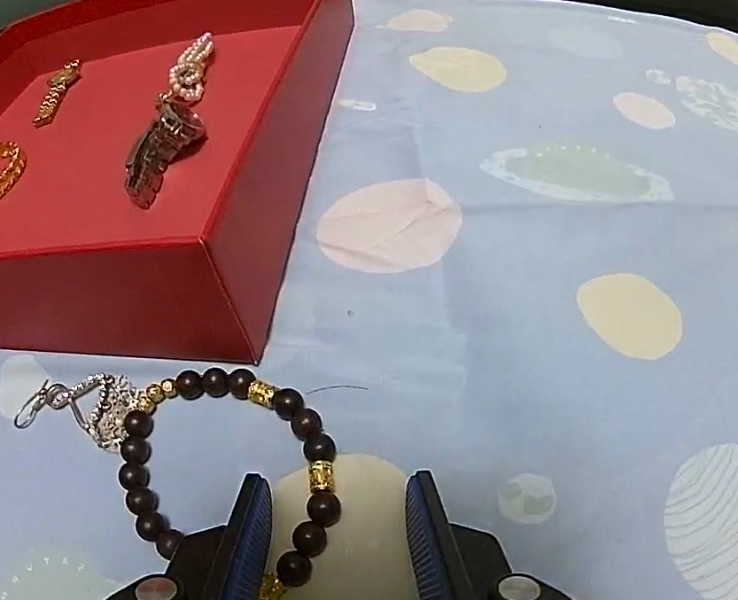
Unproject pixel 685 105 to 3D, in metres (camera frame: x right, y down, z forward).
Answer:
(0.153, -0.096, 0.220)

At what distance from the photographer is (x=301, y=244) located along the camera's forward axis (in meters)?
0.180

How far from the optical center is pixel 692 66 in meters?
0.246

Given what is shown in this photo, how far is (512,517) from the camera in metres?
0.119

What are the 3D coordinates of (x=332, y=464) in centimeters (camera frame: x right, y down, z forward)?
(-0.9, 4.1, 13.1)

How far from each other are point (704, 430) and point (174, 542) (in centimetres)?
14.2

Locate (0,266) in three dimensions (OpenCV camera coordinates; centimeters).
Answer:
(-9.8, -1.1, 12.2)

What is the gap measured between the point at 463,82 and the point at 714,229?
12.9cm

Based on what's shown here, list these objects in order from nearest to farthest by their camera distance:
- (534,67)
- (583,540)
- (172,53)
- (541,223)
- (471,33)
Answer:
1. (583,540)
2. (541,223)
3. (534,67)
4. (471,33)
5. (172,53)

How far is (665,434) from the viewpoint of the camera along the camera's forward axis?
0.126 meters

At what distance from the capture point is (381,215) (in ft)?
0.608

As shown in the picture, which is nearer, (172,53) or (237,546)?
(237,546)

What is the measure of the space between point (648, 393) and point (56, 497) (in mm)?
169

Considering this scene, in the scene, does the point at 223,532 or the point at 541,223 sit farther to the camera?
the point at 541,223

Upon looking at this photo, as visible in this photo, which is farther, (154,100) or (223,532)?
(154,100)

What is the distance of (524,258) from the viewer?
0.552 ft

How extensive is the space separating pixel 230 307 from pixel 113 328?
4.1cm

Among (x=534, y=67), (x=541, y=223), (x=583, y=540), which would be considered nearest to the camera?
(x=583, y=540)

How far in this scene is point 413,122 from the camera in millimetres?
218

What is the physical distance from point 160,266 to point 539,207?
0.127 m

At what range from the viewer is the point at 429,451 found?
13.2cm

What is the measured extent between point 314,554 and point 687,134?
22.4cm

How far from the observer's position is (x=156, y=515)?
0.124 meters
